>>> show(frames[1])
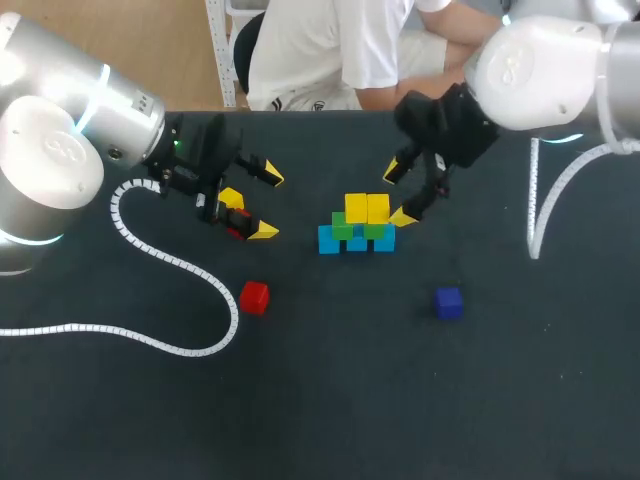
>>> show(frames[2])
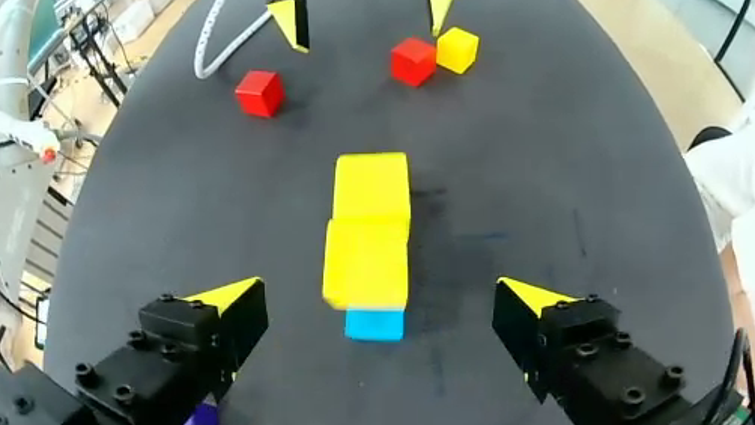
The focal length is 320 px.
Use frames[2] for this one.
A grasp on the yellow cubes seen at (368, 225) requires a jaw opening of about 0.031 metres.
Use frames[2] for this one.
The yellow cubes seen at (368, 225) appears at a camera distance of 0.119 metres.
